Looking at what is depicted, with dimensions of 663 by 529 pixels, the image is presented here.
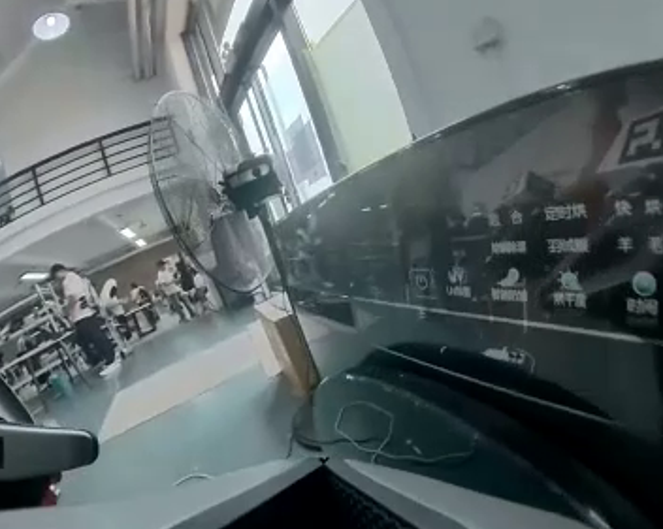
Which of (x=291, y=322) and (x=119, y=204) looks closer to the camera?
(x=291, y=322)

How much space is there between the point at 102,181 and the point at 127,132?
862 millimetres

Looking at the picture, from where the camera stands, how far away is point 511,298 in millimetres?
118

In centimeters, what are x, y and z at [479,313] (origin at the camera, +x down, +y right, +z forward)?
(2.3, 7.6, 13.6)

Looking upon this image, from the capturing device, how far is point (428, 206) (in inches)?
5.76

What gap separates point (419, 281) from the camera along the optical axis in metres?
0.168

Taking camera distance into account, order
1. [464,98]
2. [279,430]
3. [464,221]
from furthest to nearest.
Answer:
[279,430] → [464,98] → [464,221]

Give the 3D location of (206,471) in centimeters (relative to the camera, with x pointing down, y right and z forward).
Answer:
(88.8, -56.2, 97.2)

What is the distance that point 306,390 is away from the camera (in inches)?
51.36

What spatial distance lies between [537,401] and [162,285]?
459.7 cm

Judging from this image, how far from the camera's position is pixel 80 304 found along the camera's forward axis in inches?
112.27

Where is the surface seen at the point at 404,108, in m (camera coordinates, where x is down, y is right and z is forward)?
(-0.574, 0.258, 0.993)

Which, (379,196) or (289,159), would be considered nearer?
(379,196)

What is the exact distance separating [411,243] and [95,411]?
3.010 meters

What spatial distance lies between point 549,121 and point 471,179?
0.041m

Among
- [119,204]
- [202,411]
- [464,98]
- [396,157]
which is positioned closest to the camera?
[396,157]

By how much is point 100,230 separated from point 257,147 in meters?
2.807

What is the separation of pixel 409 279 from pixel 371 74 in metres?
1.612

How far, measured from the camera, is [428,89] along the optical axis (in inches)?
34.94

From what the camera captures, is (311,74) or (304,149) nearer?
(311,74)

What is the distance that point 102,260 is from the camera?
3579mm

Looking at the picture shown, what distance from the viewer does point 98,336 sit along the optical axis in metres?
2.950

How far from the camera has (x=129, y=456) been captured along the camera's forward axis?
3.850 feet
